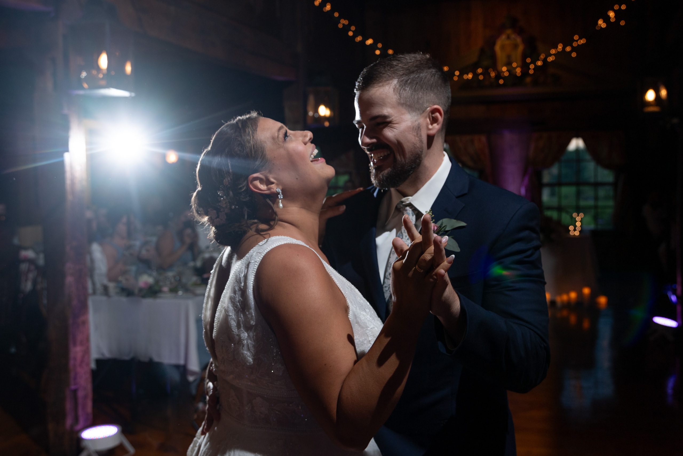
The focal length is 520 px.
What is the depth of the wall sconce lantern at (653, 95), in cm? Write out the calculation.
Edge pixels: (655, 82), (655, 111)
Real size ≈ 33.8 cm
Size in the image = 111 − 82 = 29 px
Depth = focal length × real size ÷ size in the image = 520 × 33.8 ÷ 29 = 606.1 cm
